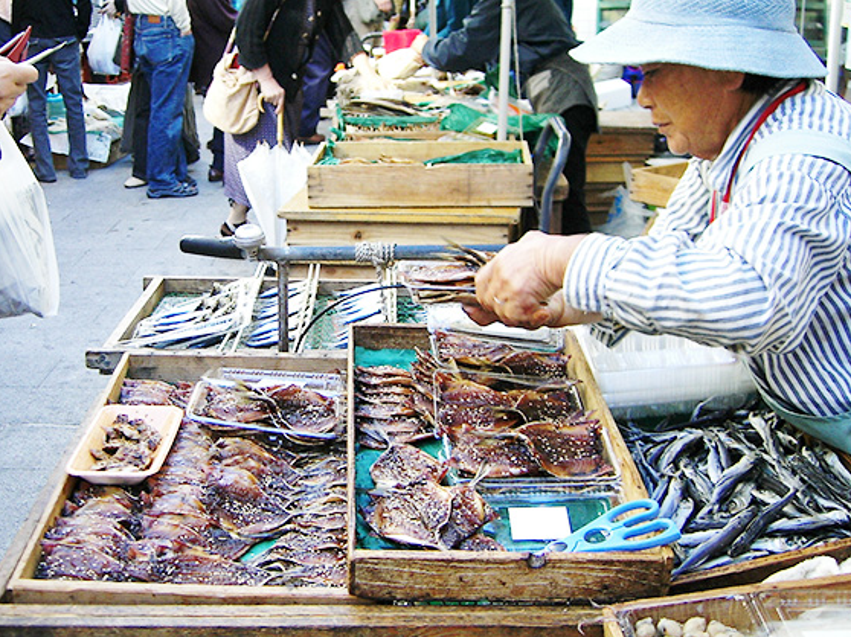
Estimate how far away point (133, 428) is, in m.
2.770
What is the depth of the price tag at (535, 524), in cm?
229.7
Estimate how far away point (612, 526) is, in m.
2.045
